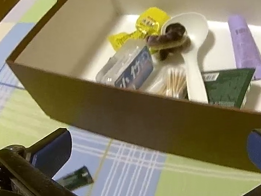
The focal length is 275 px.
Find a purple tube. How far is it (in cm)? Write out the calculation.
Pixel: (245, 46)
Edges: (233, 54), (256, 44)
Apparent size = √((256 - 233)² + (54 - 44)²) = 25 px
True size ≈ 3.6 cm
Distance from the camera = focal length · true size / apparent size = 275 · 3.6 / 25 = 39.6 cm
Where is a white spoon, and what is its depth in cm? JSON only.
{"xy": [195, 64], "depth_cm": 35.5}
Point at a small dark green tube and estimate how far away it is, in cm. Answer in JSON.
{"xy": [76, 178], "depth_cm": 29.3}
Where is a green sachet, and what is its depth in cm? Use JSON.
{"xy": [229, 87], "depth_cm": 31.8}
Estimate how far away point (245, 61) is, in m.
0.362
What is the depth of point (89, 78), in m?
0.415
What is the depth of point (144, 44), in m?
0.363
